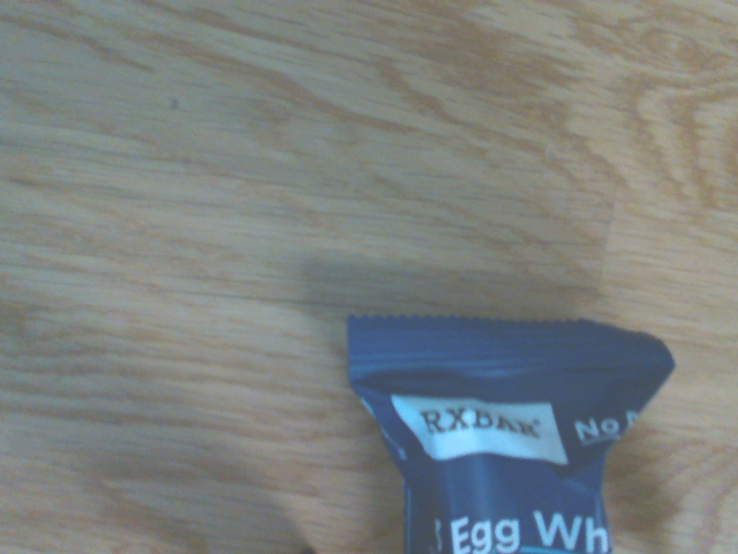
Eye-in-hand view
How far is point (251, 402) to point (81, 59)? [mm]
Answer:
Around 78 mm
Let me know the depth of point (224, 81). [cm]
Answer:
Around 14.8 cm
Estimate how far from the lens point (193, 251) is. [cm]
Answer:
Around 14.5 cm
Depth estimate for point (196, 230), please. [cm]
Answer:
Around 14.5 cm
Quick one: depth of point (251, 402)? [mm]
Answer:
Around 145 mm
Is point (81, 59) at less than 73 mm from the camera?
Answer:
No
